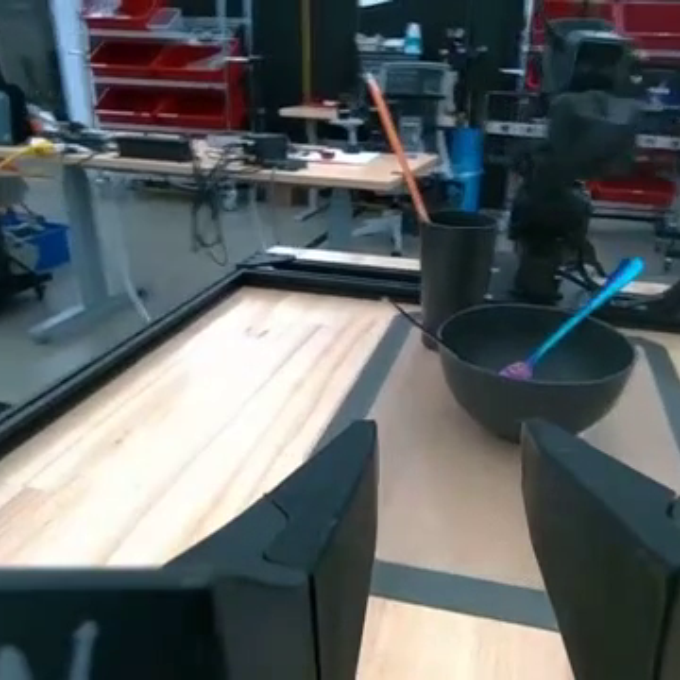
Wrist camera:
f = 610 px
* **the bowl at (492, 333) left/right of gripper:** right
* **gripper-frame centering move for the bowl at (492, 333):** right by 7 cm, down by 12 cm
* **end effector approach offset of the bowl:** 41 cm
